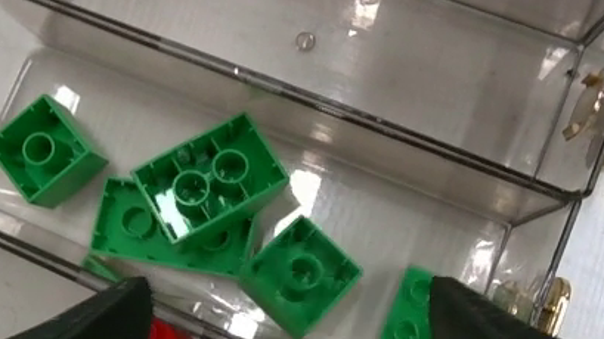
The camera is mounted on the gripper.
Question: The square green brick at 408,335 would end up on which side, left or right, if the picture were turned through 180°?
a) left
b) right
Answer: a) left

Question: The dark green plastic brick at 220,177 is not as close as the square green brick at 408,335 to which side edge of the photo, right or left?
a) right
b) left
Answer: a) right

